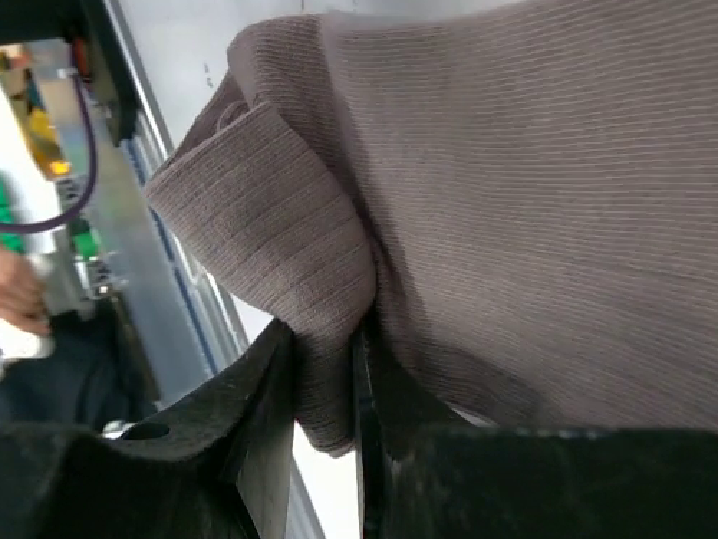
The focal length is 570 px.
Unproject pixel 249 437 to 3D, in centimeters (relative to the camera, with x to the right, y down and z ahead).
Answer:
(-1.5, 2.2, 7.6)

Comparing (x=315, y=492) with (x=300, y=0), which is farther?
(x=315, y=492)

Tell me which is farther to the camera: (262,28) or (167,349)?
(167,349)

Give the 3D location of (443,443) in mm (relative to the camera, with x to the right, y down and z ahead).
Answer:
(5, 10, 34)

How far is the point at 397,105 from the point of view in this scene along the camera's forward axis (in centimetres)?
11.1

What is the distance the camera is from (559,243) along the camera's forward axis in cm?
9.3

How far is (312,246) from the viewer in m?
0.126

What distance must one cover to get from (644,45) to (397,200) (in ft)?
0.197

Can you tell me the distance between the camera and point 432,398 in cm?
8.9

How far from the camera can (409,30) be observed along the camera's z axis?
0.333ft

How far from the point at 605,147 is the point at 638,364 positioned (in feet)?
0.112

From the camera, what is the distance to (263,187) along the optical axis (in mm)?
123

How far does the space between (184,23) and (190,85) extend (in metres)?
0.026

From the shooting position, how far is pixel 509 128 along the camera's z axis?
0.303ft

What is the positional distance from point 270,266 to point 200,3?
12.1 centimetres

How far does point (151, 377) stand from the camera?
2.281 feet

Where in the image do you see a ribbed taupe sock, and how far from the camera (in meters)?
(566, 170), 0.087 meters

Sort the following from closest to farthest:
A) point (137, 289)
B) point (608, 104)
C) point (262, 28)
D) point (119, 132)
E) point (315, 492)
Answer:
point (608, 104)
point (262, 28)
point (315, 492)
point (119, 132)
point (137, 289)
